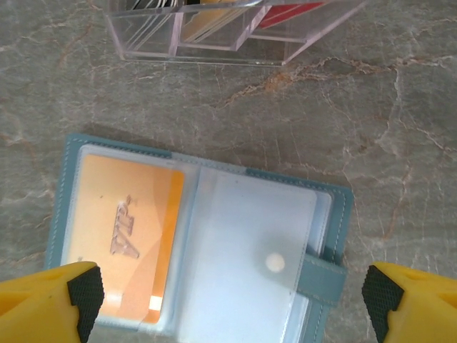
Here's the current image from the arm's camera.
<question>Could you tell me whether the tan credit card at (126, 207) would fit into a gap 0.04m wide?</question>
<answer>no</answer>
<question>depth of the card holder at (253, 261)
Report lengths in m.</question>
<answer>about 0.144m</answer>
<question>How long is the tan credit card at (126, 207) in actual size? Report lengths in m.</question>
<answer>about 0.086m</answer>
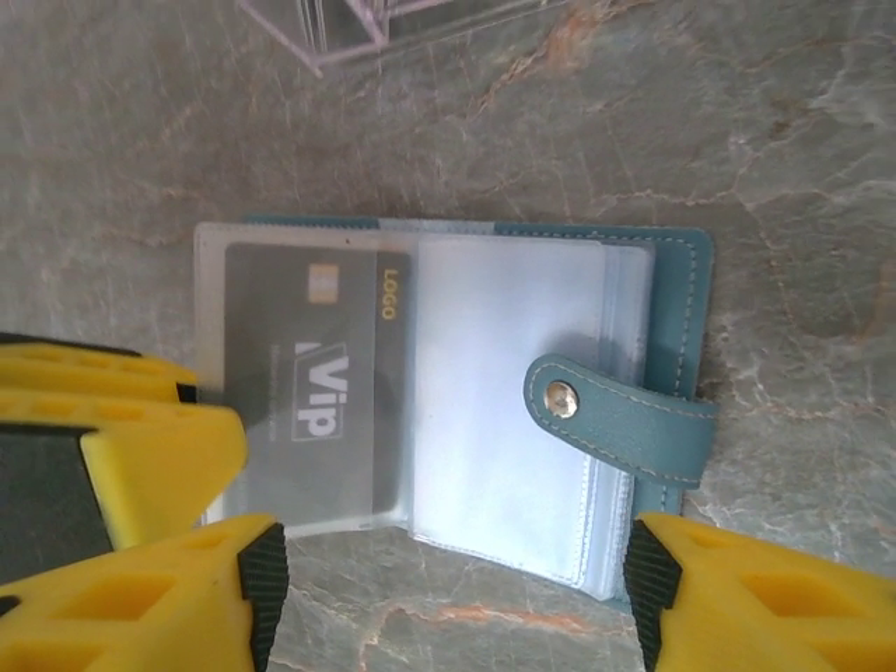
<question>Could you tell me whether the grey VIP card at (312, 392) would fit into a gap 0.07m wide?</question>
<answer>yes</answer>
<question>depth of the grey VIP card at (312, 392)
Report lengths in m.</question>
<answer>about 0.160m</answer>
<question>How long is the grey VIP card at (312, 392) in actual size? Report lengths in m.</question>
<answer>about 0.084m</answer>
